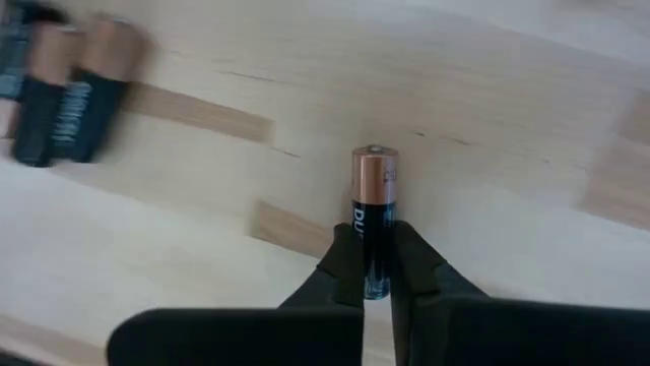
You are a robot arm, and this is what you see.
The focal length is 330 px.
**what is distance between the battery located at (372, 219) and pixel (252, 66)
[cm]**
Estimated: 5.8 centimeters.

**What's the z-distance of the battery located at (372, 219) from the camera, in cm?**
Its depth is about 9.8 centimeters.

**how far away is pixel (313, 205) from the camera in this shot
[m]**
Depth: 0.111 meters.

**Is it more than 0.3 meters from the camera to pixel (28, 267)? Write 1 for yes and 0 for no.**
0

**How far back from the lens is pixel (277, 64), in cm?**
9.9 centimeters.

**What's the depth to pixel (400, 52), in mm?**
Maybe 95 millimeters.

